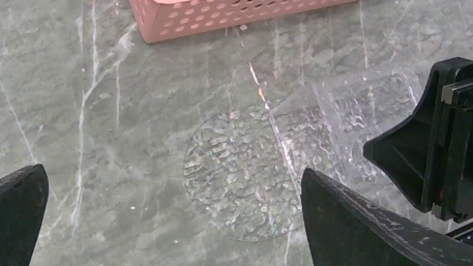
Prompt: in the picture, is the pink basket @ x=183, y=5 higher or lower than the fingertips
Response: higher

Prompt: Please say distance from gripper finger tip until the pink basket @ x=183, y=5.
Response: 22.6 cm

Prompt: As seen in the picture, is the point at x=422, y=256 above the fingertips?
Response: no

